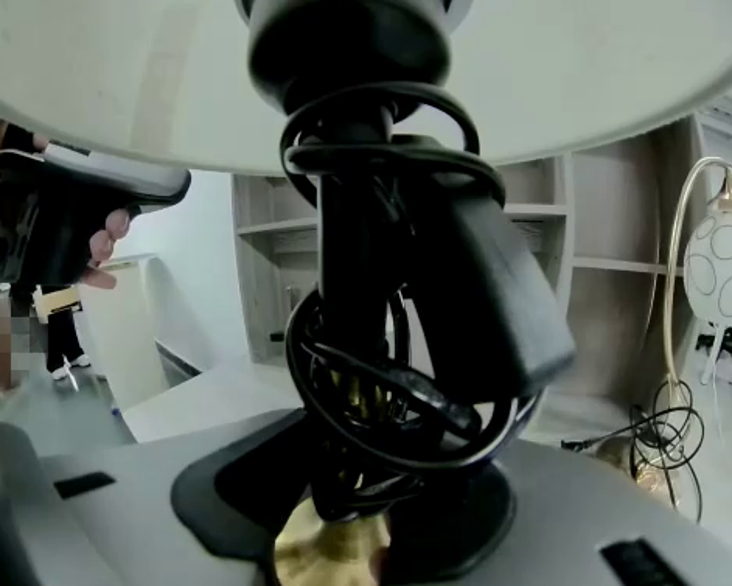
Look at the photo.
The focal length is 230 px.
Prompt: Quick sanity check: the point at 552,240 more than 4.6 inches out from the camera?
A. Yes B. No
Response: A. Yes

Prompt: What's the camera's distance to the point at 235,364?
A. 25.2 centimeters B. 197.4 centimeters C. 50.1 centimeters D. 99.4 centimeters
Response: C. 50.1 centimeters

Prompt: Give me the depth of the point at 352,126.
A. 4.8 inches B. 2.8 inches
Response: B. 2.8 inches

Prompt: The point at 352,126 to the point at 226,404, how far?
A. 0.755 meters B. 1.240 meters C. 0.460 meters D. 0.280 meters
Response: C. 0.460 meters

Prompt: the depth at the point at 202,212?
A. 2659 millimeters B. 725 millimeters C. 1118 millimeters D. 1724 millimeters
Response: B. 725 millimeters

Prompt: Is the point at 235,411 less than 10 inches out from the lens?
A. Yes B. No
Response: B. No

